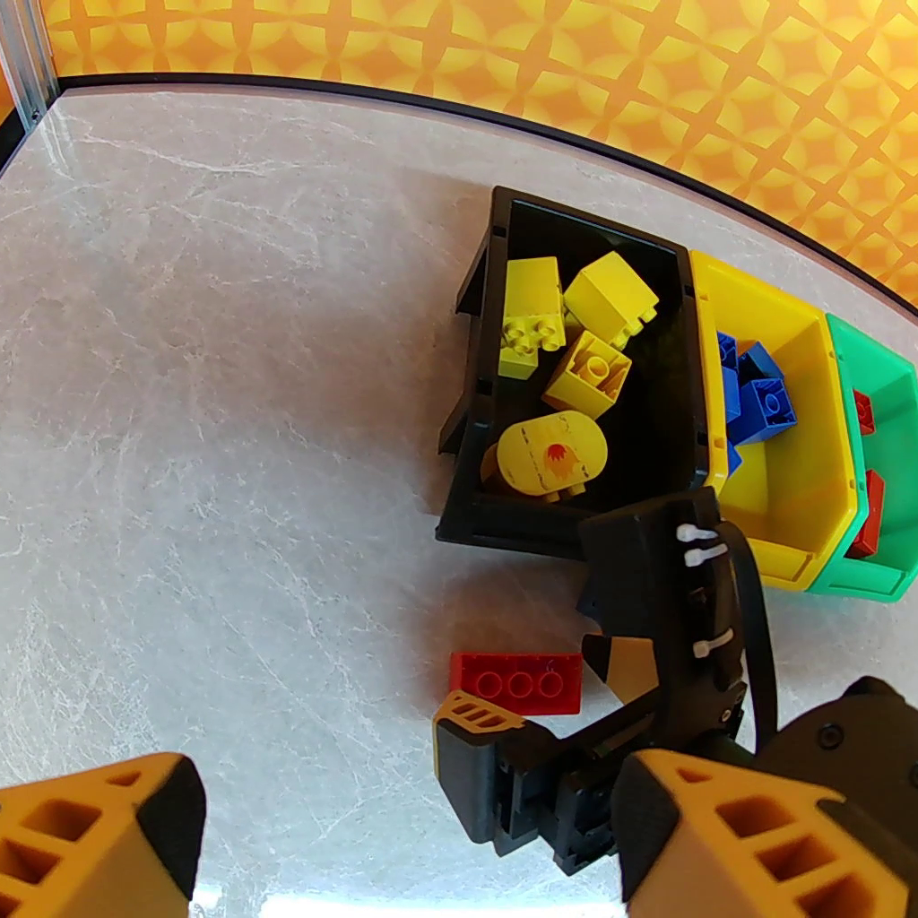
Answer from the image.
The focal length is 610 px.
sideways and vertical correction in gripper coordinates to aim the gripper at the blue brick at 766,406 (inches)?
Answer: right: 9.7 and down: 0.9
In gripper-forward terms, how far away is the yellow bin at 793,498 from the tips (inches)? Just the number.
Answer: 8.1
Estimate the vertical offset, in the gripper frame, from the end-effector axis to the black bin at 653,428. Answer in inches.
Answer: down: 1.2
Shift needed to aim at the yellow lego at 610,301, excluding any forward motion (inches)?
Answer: right: 5.1 and up: 1.3
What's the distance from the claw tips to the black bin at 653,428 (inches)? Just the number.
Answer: 10.5
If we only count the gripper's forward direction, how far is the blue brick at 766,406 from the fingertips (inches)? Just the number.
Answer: 9.2
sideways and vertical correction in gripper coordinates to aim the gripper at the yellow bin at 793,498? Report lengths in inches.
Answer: right: 10.6 and down: 2.9
